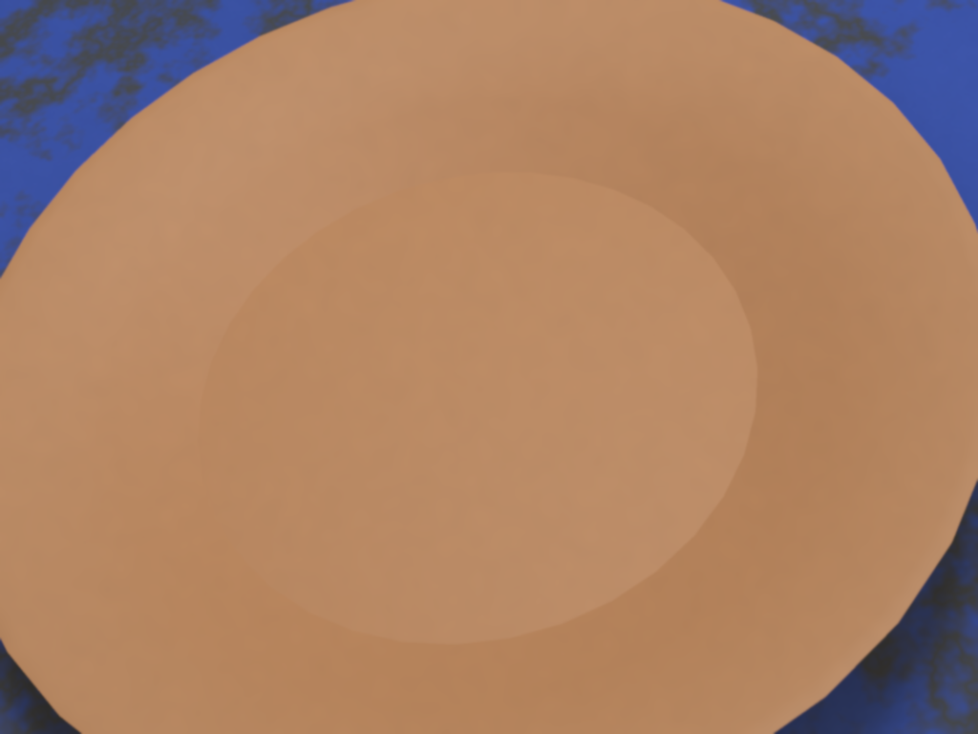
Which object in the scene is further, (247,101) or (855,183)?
(247,101)

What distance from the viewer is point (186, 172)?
1.067ft

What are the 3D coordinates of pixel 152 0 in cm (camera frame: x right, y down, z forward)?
(-7.8, -8.5, 38.1)

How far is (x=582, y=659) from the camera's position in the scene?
258mm

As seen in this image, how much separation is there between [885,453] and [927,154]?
59 millimetres

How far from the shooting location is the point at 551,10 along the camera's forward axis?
0.330m

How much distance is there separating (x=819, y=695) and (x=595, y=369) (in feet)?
0.266

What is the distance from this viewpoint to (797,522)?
26.3cm

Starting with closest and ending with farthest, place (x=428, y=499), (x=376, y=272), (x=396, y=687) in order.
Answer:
(x=396, y=687)
(x=428, y=499)
(x=376, y=272)

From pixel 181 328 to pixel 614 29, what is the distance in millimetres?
104

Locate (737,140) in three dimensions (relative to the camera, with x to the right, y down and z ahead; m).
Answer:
(0.047, -0.043, 0.310)

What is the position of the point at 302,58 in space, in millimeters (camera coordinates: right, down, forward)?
(-38, -63, 334)

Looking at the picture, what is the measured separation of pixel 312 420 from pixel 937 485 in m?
0.112

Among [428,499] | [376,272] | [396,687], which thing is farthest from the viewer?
[376,272]

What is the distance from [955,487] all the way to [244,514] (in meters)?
0.121

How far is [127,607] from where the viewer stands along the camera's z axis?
27.1 cm

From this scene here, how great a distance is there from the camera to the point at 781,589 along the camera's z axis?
0.254 metres

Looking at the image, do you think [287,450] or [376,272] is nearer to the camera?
[287,450]

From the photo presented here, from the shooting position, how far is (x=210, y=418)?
0.303 metres

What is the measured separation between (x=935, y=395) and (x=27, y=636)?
0.151 meters

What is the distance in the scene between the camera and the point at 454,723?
0.252 metres

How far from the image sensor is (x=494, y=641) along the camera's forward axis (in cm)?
26.7

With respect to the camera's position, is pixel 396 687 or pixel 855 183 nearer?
pixel 396 687
